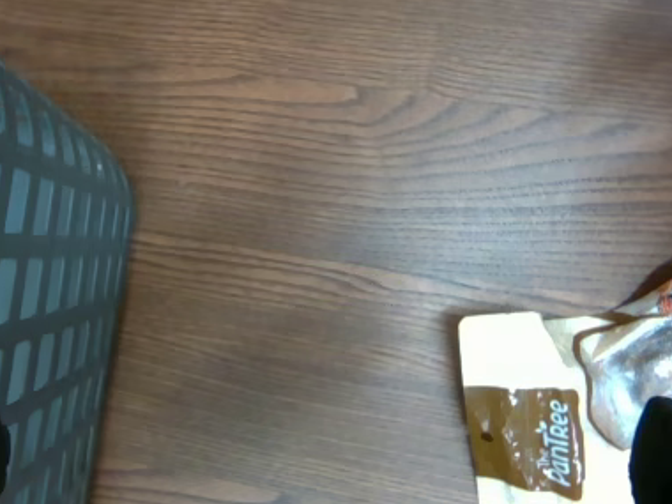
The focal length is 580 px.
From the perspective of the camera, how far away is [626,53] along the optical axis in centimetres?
39.6

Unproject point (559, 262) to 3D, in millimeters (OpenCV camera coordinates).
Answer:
(148, 7, 395)

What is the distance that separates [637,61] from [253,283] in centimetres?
30.0

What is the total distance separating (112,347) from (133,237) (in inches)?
3.16

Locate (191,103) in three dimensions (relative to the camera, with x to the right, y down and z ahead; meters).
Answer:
(-0.104, -0.107, 0.404)

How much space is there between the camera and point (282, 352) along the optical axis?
15.76 inches

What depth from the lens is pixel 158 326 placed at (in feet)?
1.32

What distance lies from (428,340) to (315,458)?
0.369ft

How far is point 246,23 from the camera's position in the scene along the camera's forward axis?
404 mm

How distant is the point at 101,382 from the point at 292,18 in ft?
0.92

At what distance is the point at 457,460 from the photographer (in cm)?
39.6

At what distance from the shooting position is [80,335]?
12.04 inches

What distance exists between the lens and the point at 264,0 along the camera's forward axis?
0.40 metres

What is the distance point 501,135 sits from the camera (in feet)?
1.30

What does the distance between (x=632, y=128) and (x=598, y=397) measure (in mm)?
357

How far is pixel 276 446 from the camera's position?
0.40 m

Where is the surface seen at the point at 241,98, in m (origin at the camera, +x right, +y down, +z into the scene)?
(-0.068, -0.110, 0.403)

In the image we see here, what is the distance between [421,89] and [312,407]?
23.2 cm
